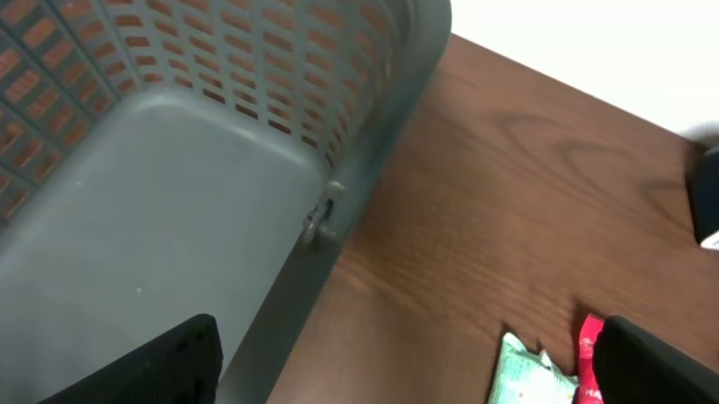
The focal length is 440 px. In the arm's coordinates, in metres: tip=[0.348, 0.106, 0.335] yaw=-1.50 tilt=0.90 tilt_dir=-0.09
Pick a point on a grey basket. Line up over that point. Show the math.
Grey basket: at (244, 48)
Where the gripper would land: (323, 373)
Error right in the picture ≈ -0.090 m
Error up in the picture ≈ 0.239 m
Picture right, in the arm's axes = (cos(yaw), sin(yaw)) = (cos(-1.50), sin(-1.50)) = (0.071, -0.997)
Picture up, in the arm's axes = (-sin(yaw), cos(yaw)) = (0.997, 0.071)
Move = error right × picture right + error up × picture up = -0.090 × (0.071, -0.997) + 0.239 × (0.997, 0.071) = (0.232, 0.107) m
Target = tip + move = (0.348, 0.106) + (0.232, 0.107) = (0.580, 0.213) m
Distance to move = √(0.232² + 0.107²) = 0.255 m
Lined up before the move (within 0.02 m)? 0.255 ≥ 0.02, so no
